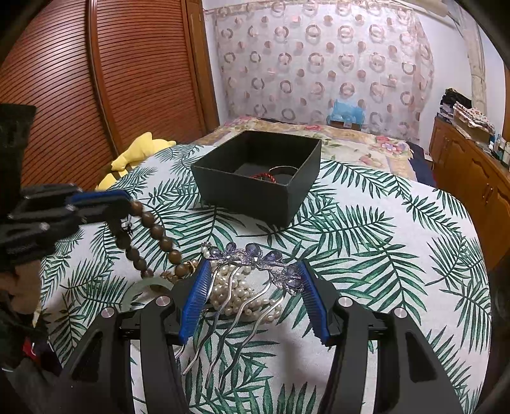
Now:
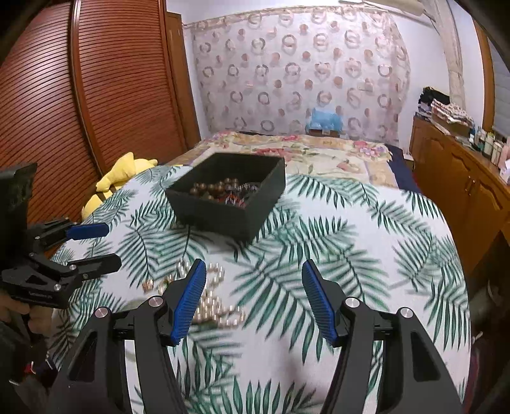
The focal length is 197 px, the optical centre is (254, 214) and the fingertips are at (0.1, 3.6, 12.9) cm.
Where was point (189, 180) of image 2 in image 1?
[219, 156]
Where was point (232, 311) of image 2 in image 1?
[267, 303]
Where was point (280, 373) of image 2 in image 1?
[318, 374]
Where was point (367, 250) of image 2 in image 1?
[404, 245]
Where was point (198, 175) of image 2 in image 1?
[227, 152]
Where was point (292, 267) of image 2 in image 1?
[332, 257]
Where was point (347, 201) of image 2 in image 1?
[382, 192]
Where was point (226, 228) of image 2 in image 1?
[260, 209]
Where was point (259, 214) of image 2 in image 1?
[297, 196]
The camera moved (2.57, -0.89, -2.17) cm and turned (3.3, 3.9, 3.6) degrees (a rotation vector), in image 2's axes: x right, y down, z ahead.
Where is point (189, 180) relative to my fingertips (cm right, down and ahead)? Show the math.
Same point in image 1: (219, 156)
Lens distortion: too large to triangulate
Depth by eye ≈ 28.9 cm
Right of the camera ≈ -9.9 cm
Down from the camera ≈ -5.3 cm
From the fingertips = (right, down, depth) - fingertips = (-9.9, -5.3, 28.9) - (0.1, 3.6, 12.9) = (-10.0, -8.9, 16.0) cm
Between the fingers? no
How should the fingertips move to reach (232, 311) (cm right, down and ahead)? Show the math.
Same point in image 1: (267, 303)
Lens distortion: too large to triangulate
Depth by eye ≈ 17.0 cm
Right of the camera ≈ -2.0 cm
Down from the camera ≈ 9.2 cm
From the fingertips = (right, down, depth) - fingertips = (-2.0, 9.2, 17.0) - (0.1, 3.6, 12.9) = (-2.1, 5.6, 4.1) cm
Between the fingers? no
